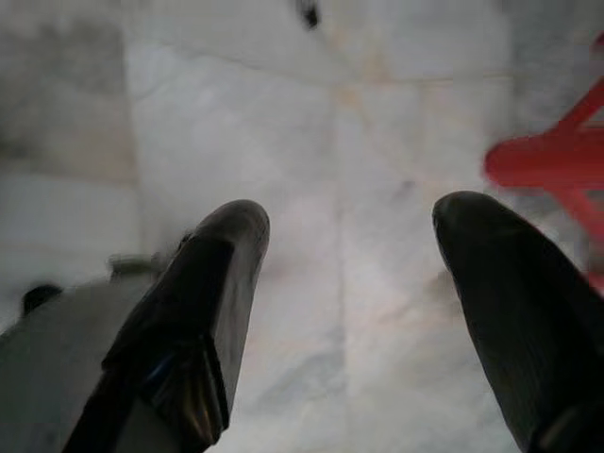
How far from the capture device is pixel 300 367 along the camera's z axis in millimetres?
716

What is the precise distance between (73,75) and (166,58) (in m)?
0.150

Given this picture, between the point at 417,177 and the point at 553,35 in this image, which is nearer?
the point at 417,177

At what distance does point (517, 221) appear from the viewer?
8.0 cm

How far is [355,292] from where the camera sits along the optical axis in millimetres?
700

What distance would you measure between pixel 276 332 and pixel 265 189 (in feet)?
0.855

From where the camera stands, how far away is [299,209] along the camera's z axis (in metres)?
0.662

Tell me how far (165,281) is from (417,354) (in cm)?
77.2

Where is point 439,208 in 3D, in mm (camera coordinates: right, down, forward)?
(37, -4, 103)

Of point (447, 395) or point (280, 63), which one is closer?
point (280, 63)

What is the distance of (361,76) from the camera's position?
643mm

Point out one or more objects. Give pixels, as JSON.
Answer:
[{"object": "red plastic stool", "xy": [558, 160]}]

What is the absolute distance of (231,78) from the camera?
2.029 feet

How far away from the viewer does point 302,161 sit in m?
0.650

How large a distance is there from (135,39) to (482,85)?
2.066 ft

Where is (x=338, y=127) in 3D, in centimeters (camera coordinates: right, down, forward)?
(6.1, -16.3, 64.8)

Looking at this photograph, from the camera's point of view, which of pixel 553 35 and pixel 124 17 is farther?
pixel 553 35

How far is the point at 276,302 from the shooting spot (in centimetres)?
68.1
